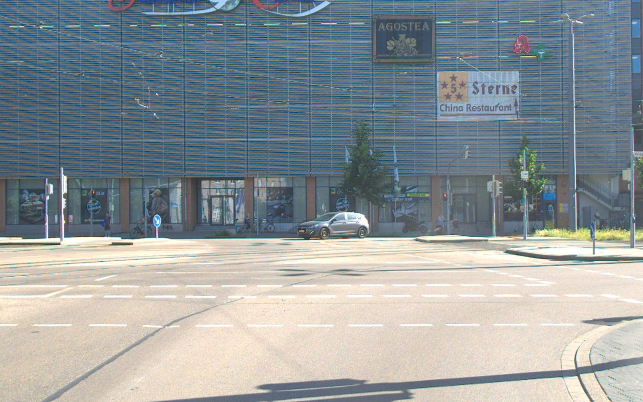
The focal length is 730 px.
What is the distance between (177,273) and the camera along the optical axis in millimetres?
17541

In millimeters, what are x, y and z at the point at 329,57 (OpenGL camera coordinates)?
(710, 11700, -62640)

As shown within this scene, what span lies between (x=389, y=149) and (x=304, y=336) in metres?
53.8

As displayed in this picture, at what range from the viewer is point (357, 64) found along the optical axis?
62.6m

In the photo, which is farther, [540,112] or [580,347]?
[540,112]

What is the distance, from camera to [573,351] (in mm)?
8319

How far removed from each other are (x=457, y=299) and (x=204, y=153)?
5246 cm

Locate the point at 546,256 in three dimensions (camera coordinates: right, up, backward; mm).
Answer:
(7215, -1699, -23190)

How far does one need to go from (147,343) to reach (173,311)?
2.61 meters

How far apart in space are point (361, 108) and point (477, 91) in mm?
9937

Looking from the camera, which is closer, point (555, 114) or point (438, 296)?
point (438, 296)

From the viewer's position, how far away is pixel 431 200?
2467 inches

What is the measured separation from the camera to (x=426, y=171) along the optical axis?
62.1 meters

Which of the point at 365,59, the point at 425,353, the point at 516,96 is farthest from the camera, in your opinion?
the point at 365,59

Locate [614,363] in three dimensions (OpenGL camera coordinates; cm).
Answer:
(304, -161, -747)

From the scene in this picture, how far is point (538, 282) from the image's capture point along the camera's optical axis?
50.9 ft

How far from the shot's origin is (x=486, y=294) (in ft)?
43.8

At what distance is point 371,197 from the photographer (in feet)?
178

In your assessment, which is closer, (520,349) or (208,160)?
(520,349)

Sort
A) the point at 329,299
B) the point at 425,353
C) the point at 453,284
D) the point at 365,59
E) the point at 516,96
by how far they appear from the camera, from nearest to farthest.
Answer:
the point at 425,353 < the point at 329,299 < the point at 453,284 < the point at 516,96 < the point at 365,59

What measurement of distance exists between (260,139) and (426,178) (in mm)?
14553

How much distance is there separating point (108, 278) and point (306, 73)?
158 ft

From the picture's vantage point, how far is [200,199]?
6576cm
